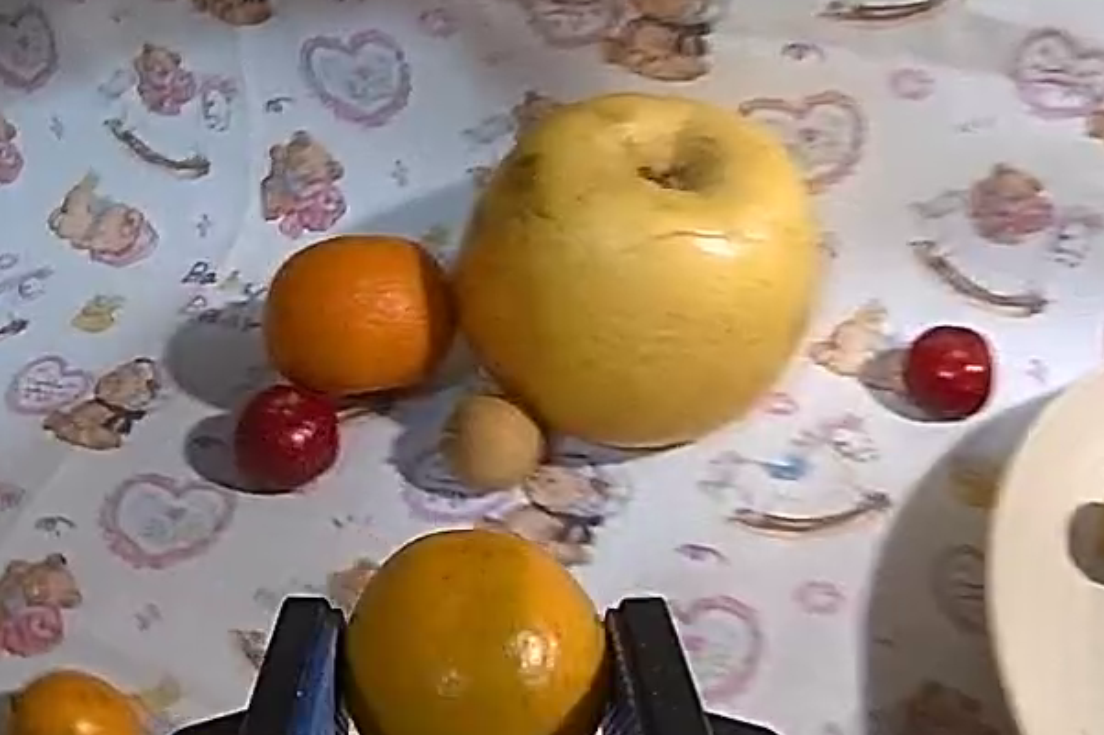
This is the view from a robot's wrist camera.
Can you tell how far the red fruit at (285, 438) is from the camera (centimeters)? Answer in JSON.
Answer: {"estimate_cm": 27.4}
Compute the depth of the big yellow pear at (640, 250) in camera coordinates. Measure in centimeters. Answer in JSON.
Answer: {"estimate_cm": 24.2}
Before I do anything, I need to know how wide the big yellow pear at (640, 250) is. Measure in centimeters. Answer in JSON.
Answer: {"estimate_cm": 8.2}
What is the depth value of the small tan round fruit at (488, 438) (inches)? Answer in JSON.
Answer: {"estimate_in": 10.5}
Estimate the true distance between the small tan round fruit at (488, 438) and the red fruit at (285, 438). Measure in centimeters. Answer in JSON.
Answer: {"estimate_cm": 5.1}
